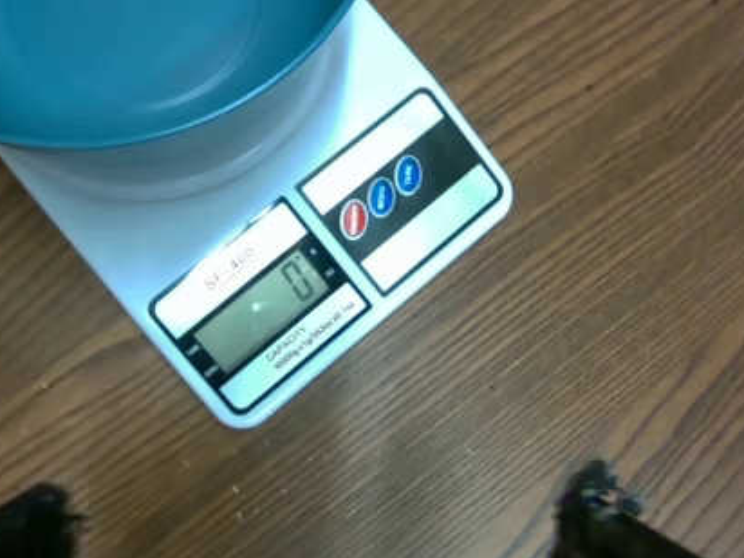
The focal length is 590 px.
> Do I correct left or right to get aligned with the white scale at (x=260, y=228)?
Left.
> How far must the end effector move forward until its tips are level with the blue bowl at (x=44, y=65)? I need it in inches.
Around 6.1 in.
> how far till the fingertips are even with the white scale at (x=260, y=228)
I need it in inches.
Around 5.7 in.
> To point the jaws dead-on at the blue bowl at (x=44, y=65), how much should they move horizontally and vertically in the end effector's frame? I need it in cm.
Left by 9.9 cm; up by 5.9 cm.
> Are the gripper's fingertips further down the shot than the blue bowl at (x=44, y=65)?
Yes.
